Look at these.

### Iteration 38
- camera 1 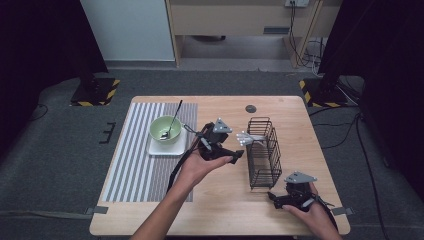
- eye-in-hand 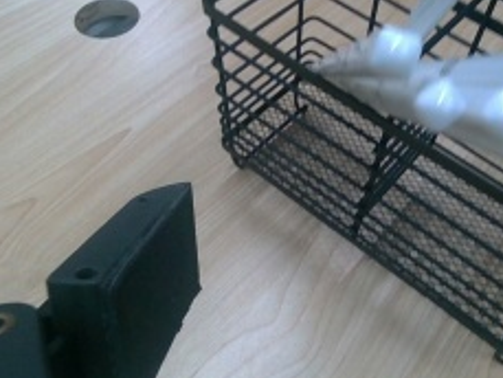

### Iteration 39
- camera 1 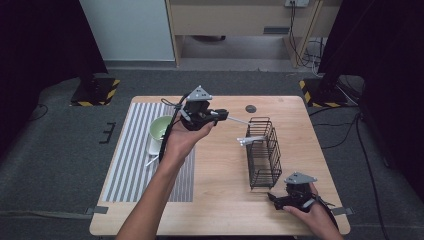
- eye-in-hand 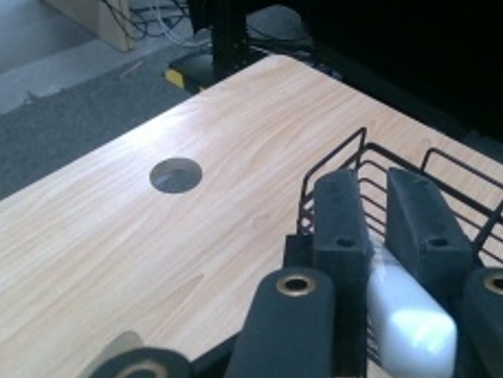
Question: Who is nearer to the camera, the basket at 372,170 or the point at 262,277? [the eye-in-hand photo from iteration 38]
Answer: the basket at 372,170

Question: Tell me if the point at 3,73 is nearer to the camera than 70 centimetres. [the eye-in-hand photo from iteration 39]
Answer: no

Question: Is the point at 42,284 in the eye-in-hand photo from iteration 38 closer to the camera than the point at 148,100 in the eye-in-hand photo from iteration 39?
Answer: yes

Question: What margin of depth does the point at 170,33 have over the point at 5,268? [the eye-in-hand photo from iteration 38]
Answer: about 10.3 centimetres

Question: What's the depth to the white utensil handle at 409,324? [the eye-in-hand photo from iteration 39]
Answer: about 6.9 centimetres

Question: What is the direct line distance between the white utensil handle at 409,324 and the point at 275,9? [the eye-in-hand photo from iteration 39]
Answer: about 184.7 centimetres

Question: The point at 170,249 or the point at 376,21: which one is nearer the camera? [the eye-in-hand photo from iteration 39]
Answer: the point at 170,249

